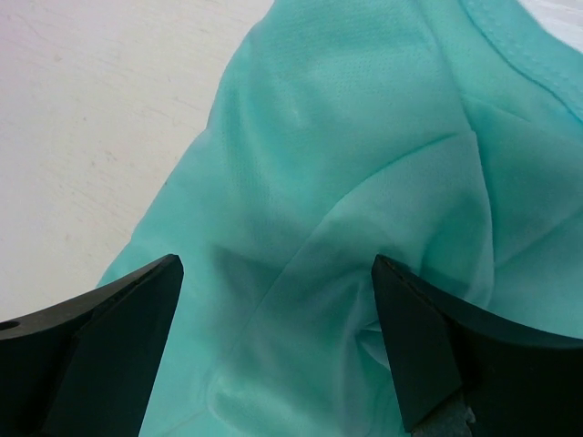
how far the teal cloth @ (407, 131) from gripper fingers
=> 0.07 m away.
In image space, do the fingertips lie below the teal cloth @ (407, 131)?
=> Yes.
